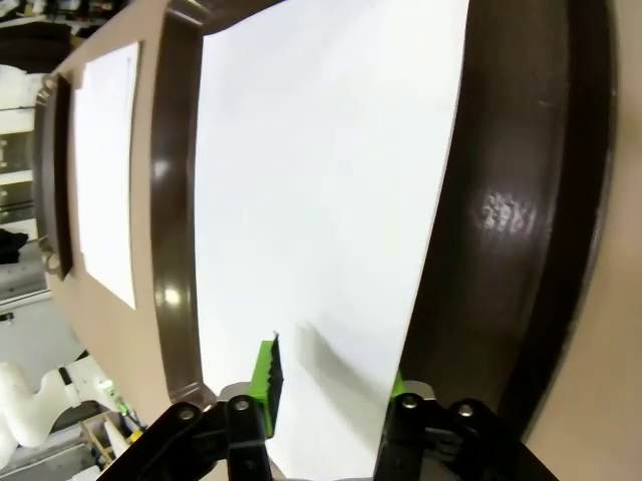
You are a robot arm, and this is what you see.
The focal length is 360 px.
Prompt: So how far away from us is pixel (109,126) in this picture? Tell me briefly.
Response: It's 37 centimetres away.

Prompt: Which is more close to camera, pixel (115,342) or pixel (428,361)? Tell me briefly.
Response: Pixel (428,361) is closer.

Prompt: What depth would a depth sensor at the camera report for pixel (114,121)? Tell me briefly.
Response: Estimated at 36 centimetres.

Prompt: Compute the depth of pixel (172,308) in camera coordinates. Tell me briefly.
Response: 29 centimetres or so.

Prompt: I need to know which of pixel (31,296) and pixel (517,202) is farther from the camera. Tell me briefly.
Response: Looks like pixel (31,296).

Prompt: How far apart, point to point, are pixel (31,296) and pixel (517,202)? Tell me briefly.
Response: About 519 centimetres apart.

